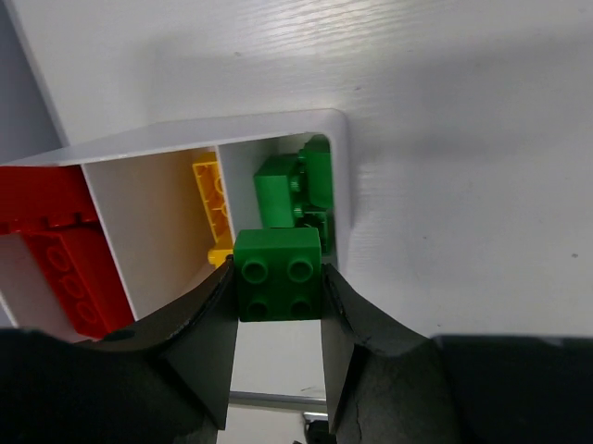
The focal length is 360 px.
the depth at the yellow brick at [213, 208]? I'd estimate 21.9 centimetres.
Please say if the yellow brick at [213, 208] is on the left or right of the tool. I'd say left.
